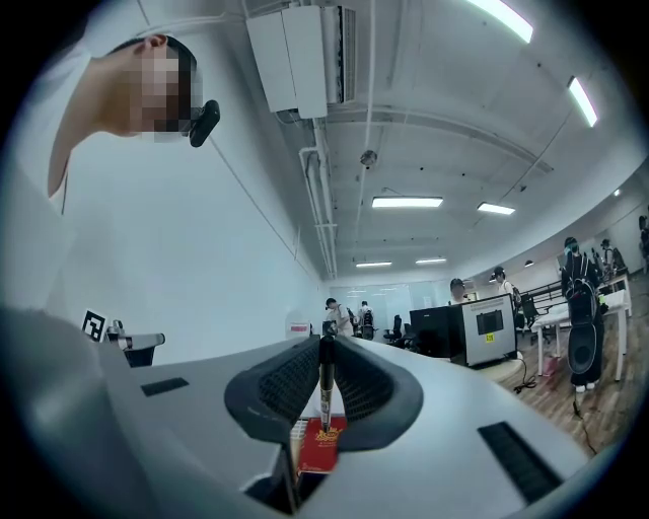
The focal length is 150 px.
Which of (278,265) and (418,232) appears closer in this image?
(278,265)

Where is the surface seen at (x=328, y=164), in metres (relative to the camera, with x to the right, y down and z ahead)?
(0.017, -1.472, 2.101)

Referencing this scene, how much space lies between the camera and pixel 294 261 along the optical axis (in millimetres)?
2447

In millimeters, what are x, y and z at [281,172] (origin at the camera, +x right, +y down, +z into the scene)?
(-637, -1244, 1926)

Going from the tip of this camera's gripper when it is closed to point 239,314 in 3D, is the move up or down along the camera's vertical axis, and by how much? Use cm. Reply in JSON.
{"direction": "down", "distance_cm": 32.6}

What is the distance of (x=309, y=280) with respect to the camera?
363.0 centimetres

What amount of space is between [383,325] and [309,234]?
416.1 centimetres

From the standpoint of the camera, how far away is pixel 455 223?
13.308ft

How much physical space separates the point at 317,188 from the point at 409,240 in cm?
469.7

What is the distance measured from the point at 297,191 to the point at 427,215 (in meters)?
3.609

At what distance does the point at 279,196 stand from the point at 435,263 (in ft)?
19.570

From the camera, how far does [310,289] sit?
365.5cm

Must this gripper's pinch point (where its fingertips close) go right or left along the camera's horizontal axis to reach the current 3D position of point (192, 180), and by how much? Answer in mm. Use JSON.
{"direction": "left", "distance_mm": 680}

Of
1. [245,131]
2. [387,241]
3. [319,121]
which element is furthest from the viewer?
[387,241]

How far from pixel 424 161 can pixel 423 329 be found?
112.32 inches

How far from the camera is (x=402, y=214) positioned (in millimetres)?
3904

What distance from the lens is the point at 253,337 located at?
3.622ft

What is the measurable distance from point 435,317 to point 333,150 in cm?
269.6

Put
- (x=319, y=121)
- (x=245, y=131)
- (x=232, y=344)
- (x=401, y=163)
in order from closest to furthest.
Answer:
1. (x=232, y=344)
2. (x=245, y=131)
3. (x=319, y=121)
4. (x=401, y=163)

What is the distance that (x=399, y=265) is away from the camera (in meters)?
5.578

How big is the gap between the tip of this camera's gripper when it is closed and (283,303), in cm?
188.5

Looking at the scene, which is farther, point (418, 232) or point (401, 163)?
point (418, 232)

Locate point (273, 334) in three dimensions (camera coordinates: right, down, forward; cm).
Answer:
(-56.4, 76.2, 147.8)

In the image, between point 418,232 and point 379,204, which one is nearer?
point 379,204

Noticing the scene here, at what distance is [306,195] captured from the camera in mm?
2927

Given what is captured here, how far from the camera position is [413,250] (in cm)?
554.4

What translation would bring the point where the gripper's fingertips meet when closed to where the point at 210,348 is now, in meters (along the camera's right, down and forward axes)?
(-0.632, 0.423, 0.549)
